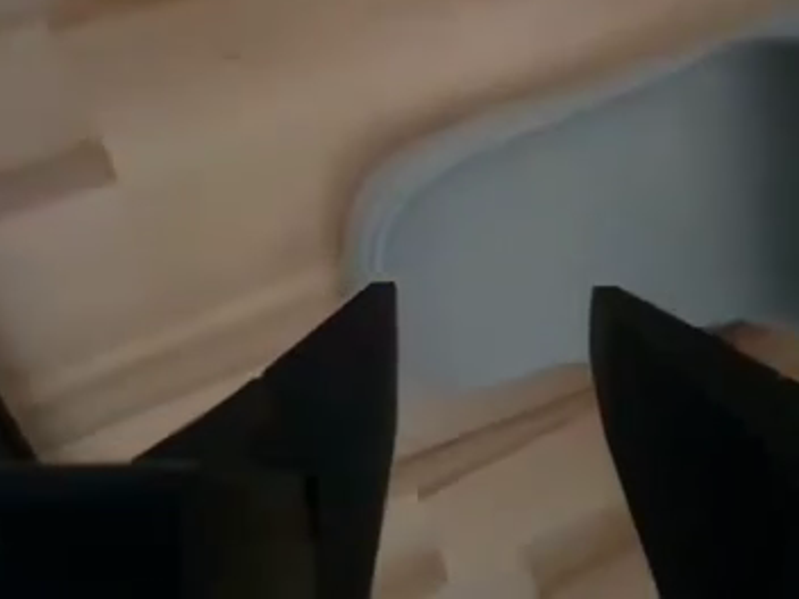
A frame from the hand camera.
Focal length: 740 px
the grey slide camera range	22.4 centimeters.
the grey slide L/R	Right.
